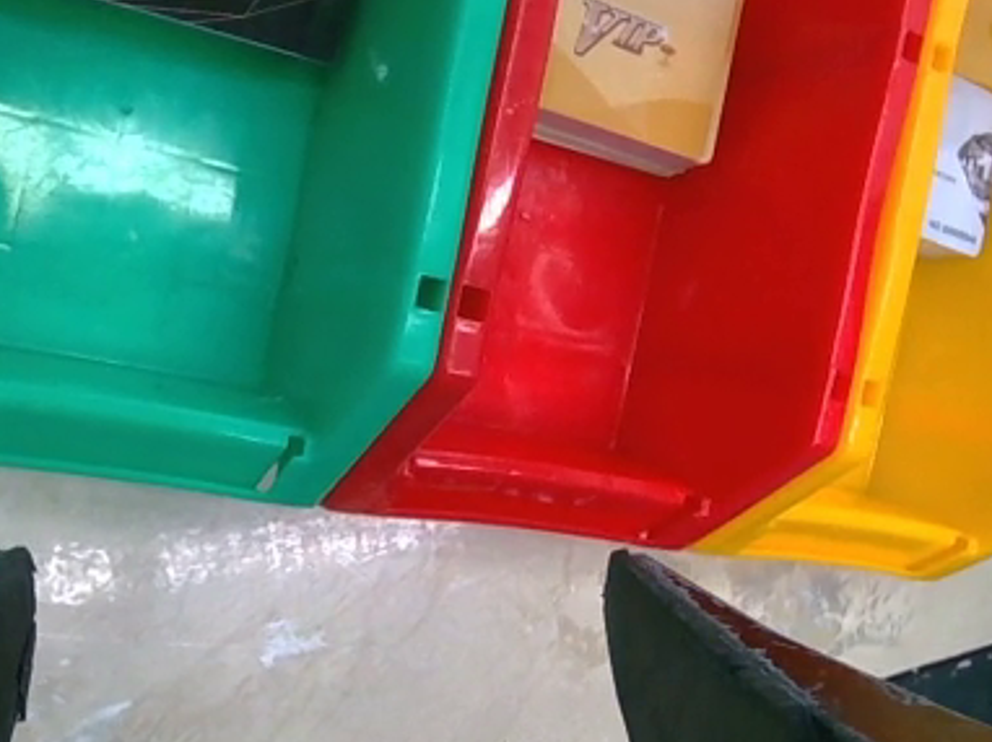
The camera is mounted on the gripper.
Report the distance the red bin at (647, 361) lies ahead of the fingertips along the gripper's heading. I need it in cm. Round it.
approx. 14 centimeters
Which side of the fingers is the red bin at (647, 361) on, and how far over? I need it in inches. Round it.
right by 4 inches
